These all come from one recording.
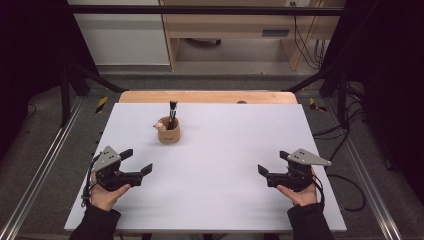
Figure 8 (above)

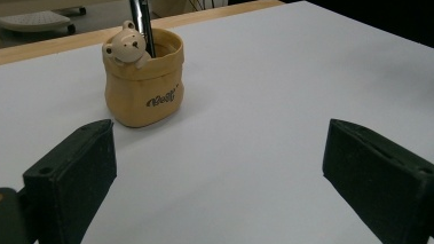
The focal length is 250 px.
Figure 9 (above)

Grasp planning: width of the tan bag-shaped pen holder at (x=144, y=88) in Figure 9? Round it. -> 7 cm, roughly.
